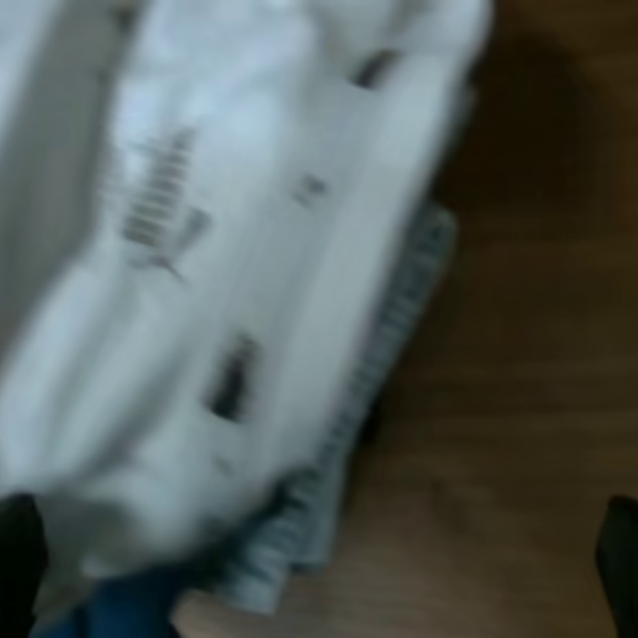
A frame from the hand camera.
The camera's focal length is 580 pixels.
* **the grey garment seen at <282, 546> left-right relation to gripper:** left
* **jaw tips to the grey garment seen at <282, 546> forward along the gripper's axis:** 47 mm
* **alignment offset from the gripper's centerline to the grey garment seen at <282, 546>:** left 11 mm, then down 57 mm
